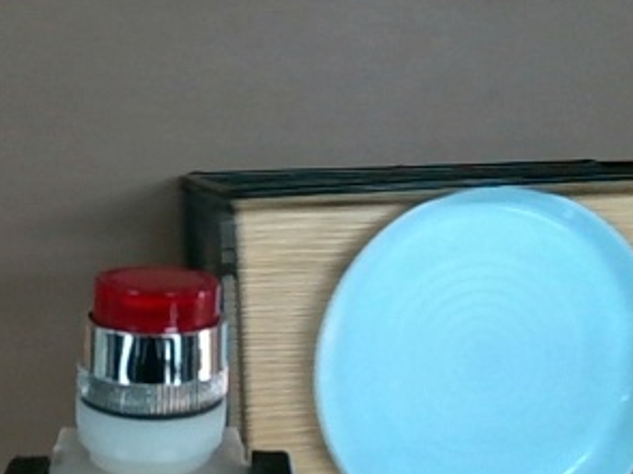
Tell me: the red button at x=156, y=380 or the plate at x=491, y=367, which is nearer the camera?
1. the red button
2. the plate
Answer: 1. the red button
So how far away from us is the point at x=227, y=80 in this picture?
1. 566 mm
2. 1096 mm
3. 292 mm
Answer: 1. 566 mm
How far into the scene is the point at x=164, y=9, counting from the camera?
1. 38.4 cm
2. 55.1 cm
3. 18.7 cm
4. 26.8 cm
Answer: 2. 55.1 cm
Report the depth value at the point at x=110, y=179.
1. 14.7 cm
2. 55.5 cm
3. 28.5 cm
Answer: 2. 55.5 cm
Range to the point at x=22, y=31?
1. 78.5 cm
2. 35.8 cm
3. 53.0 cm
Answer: 3. 53.0 cm
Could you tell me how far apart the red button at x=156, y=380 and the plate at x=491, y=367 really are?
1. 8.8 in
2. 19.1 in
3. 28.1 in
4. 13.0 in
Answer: 4. 13.0 in
